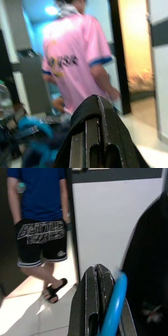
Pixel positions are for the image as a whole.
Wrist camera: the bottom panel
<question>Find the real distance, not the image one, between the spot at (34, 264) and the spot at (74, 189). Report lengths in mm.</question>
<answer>586 mm</answer>
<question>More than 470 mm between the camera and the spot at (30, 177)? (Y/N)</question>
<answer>Y.</answer>
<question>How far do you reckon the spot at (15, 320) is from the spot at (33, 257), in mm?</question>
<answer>~504 mm</answer>
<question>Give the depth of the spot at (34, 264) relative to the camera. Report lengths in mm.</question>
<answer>I'd say 980 mm.</answer>
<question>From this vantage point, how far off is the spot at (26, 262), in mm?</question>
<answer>The camera is 955 mm from the spot at (26, 262).</answer>
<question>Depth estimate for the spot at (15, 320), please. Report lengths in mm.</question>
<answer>It's 1060 mm away.</answer>
